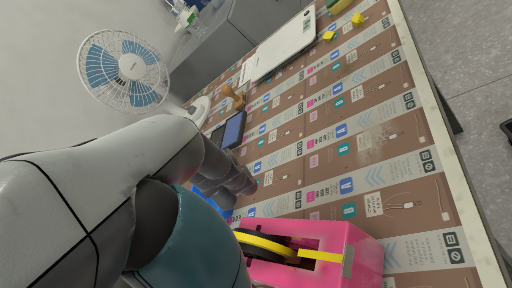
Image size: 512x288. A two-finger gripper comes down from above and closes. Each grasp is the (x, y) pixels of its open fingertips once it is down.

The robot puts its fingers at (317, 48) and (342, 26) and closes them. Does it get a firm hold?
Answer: Yes

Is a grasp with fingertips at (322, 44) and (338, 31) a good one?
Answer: Yes

